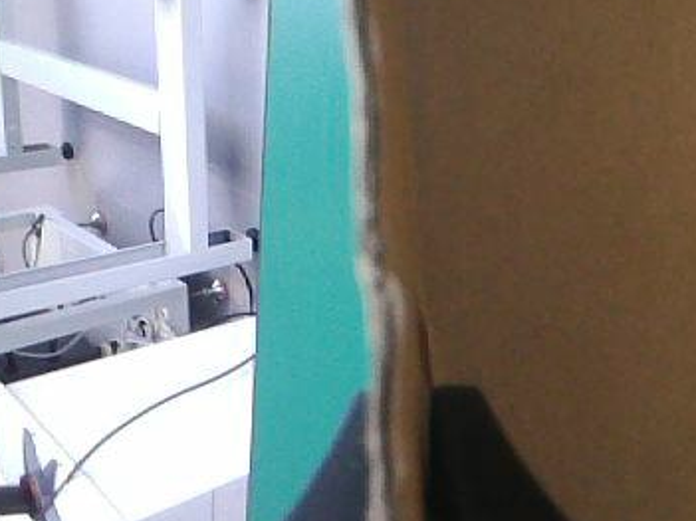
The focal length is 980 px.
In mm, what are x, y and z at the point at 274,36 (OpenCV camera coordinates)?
(-36, -109, 474)

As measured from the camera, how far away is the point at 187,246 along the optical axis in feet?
5.858

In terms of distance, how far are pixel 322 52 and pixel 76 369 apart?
4.328ft

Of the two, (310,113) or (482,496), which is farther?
(310,113)

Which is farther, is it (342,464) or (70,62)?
(70,62)

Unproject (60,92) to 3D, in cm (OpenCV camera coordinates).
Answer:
(-61.8, -36.6, 215.1)

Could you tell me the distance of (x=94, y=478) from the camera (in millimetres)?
1391

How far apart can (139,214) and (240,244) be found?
42.2cm

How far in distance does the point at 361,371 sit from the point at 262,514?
15.1cm

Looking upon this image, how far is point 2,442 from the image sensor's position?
1.588 meters

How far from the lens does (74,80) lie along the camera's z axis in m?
2.096

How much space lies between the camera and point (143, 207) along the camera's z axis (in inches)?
84.57

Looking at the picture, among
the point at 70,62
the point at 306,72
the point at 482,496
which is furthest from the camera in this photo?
the point at 70,62

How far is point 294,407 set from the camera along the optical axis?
0.533 m

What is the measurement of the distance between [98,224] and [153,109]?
569 millimetres

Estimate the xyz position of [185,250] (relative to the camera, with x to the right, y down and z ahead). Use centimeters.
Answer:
(-29.2, -1.9, 179.1)

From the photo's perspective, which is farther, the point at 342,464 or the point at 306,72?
the point at 306,72

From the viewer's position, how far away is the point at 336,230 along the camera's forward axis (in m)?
0.469

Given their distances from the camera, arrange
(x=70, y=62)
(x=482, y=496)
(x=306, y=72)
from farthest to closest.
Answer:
(x=70, y=62), (x=306, y=72), (x=482, y=496)

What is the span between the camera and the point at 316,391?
0.513 metres

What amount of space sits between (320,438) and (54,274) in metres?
1.330

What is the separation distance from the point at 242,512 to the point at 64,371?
1.375ft

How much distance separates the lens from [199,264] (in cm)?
181.0
